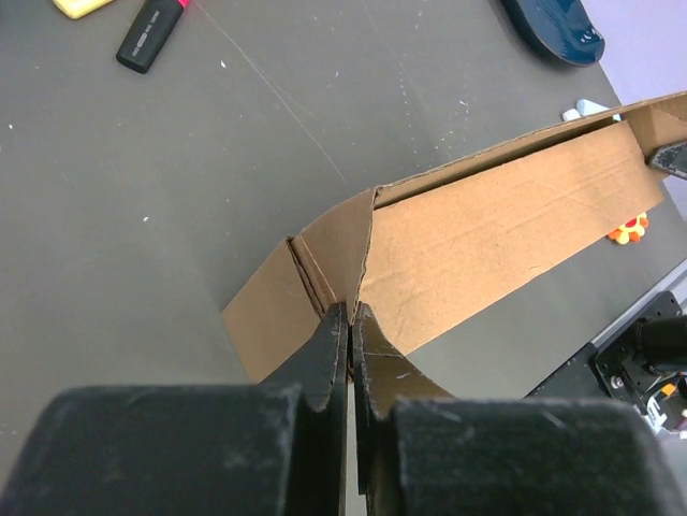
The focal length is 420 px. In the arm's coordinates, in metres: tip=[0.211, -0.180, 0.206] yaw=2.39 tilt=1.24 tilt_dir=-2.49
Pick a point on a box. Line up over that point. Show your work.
Box: at (427, 247)
Where the gripper would land: (253, 358)
Gap right in the picture ~ 0.040 m
Gap up in the picture ~ 0.033 m
Picture right, in the arm's axes = (cos(yaw), sin(yaw)) = (cos(2.39), sin(2.39)) = (-0.731, 0.683)
Picture up, in the arm's axes = (-sin(yaw), cos(yaw)) = (-0.683, -0.731)
Move = gap right * picture right + gap up * picture up = 0.040 * (-0.731, 0.683) + 0.033 * (-0.683, -0.731) = (-0.052, 0.003) m
Goal = tip + move = (0.211, -0.180) + (-0.052, 0.003) = (0.159, -0.177) m
Length of the move = sqrt((-0.052)**2 + 0.003**2) = 0.052 m
Lined up before moving (within 0.02 m)? 0.052 >= 0.02, so no
